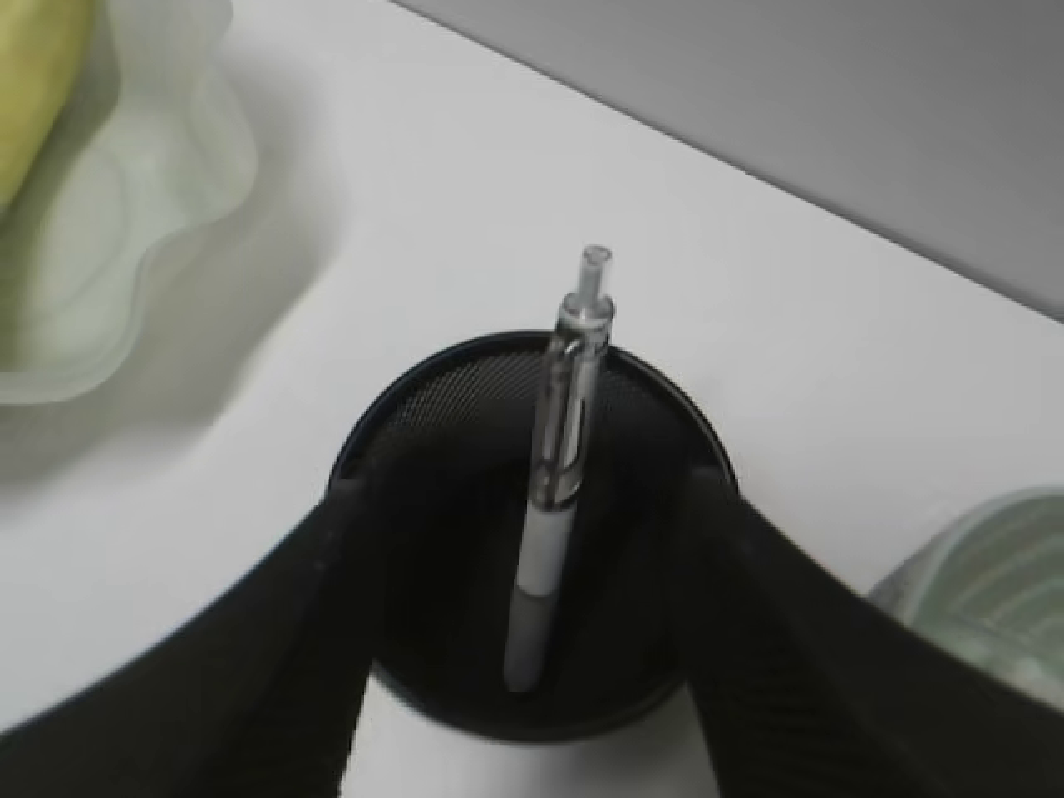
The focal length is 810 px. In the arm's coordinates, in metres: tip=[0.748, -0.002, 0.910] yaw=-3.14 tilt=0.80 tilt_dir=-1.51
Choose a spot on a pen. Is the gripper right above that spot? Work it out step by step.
Pen: pixel (559, 484)
Spot straight below the gripper: (537, 579)
Offset right in the picture: about 0.005 m
Offset up in the picture: about 0.016 m
Picture right, in the arm's axes = (cos(yaw), sin(yaw)) = (cos(-3.14), sin(-3.14)) = (-1.000, -0.002)
Picture up, in the arm's axes = (-sin(yaw), cos(yaw)) = (0.002, -1.000)
Move = offset right * picture right + offset up * picture up = 0.005 * (-1.000, -0.002) + 0.016 * (0.002, -1.000) = (-0.005, -0.016) m
New position = tip + move = (0.748, -0.002) + (-0.005, -0.016) = (0.743, -0.018) m
Distance to move = sqrt((-0.005)^2 + (-0.016)^2) = 0.017 m
Lined up (within 0.02 m)? 0.017 < 0.02, so yes
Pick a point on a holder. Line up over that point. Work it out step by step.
Holder: pixel (374, 448)
Spot straight below the gripper: (537, 579)
Offset right in the picture: about -0.035 m
Offset up in the picture: about 0.028 m
Picture right, in the arm's axes = (cos(yaw), sin(yaw)) = (cos(-3.14), sin(-3.14)) = (-1.000, -0.002)
Picture up, in the arm's axes = (-sin(yaw), cos(yaw)) = (0.002, -1.000)
Move = offset right * picture right + offset up * picture up = -0.035 * (-1.000, -0.002) + 0.028 * (0.002, -1.000) = (0.035, -0.028) m
New position = tip + move = (0.748, -0.002) + (0.035, -0.028) = (0.783, -0.030) m
Distance to move = sqrt(0.035^2 + (-0.028)^2) = 0.045 m
Lined up to begin with (within 0.02 m)? 0.045 >= 0.02, so no
